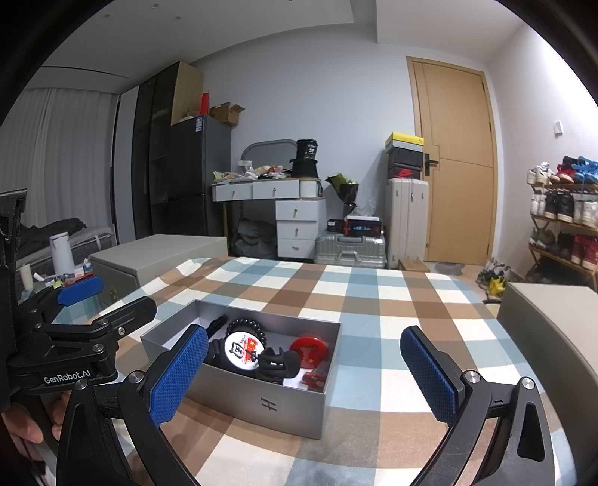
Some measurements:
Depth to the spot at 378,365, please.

24 cm.

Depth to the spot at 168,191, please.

200 cm.

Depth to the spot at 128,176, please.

214 cm.

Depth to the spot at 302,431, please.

15 cm.

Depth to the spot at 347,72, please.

169 cm.

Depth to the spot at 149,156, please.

200 cm.

